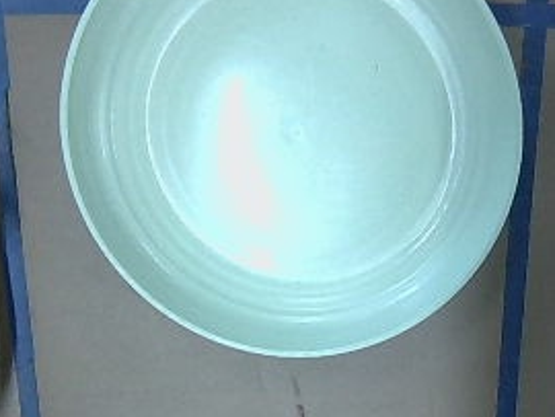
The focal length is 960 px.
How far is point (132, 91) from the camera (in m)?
0.416
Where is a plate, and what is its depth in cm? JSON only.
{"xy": [288, 116], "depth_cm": 42.3}
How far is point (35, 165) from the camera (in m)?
0.441
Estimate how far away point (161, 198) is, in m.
0.432
